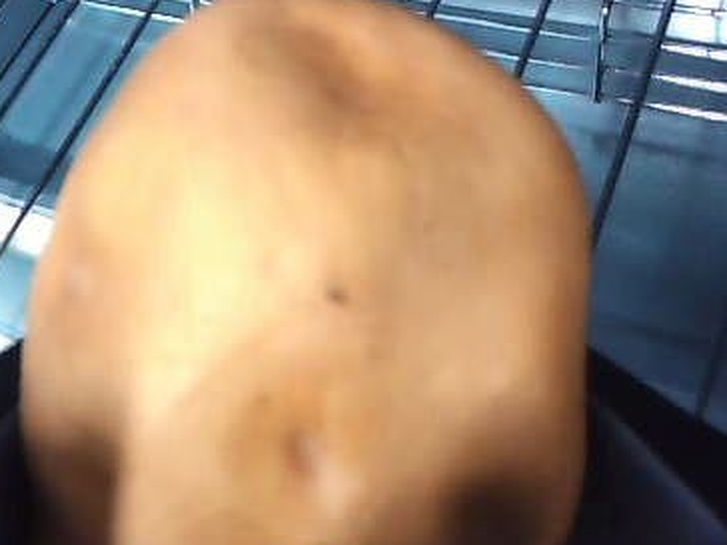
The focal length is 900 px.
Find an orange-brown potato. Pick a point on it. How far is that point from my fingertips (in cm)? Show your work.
Where the fingertips would meet: at (310, 322), depth ~ 13.4 cm
Orange-brown potato: at (306, 340), depth ~ 7.5 cm
Forward = object depth - fingertip depth = 7.5 - 13.4 = -5.9 cm
Right of the fingertips ~ 0.0 cm
Down from the fingertips ~ -1.0 cm
Distance = sqrt(forward**2 + right**2 + down**2) = sqrt((-5.9)**2 + 0.0**2 + (-1.0)**2) = 6.0 cm
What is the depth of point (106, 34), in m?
0.316
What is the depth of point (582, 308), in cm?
8.9
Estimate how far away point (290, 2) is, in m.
0.091
